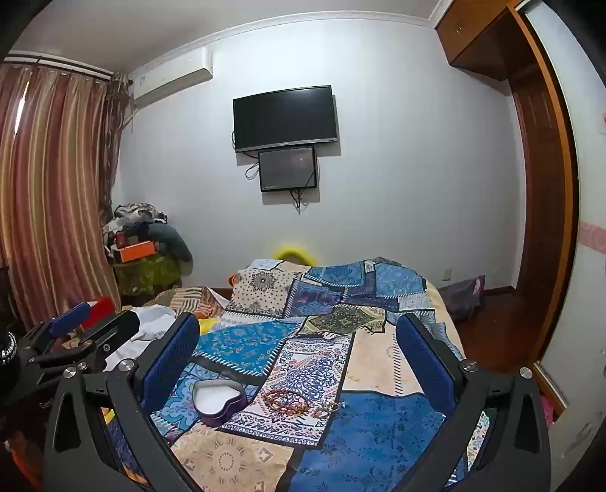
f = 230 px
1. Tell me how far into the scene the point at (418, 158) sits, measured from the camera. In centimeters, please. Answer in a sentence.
The point at (418, 158) sits 141.8 cm from the camera.
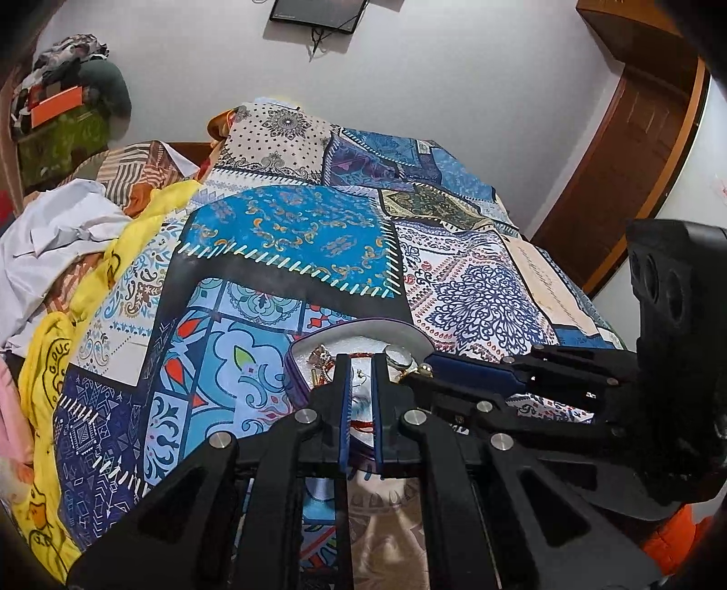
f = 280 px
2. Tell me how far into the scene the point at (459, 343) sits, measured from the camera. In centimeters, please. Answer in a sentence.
The point at (459, 343) sits 21.7 cm from the camera.
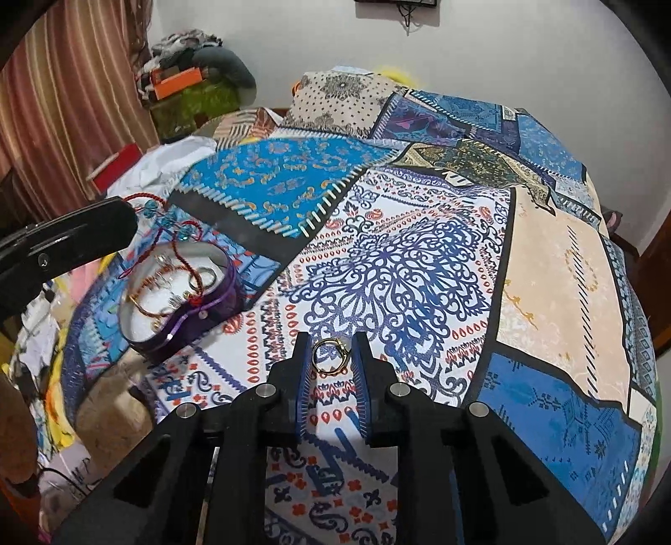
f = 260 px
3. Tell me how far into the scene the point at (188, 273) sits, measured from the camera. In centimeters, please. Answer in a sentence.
The point at (188, 273) sits 18.1 cm from the camera.
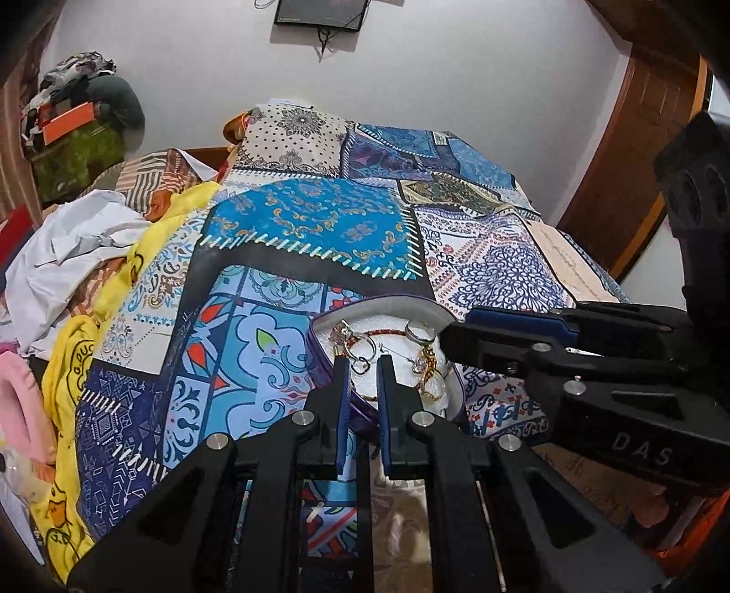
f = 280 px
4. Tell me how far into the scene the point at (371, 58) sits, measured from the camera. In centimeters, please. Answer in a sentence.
The point at (371, 58) sits 100.8 cm from the camera.
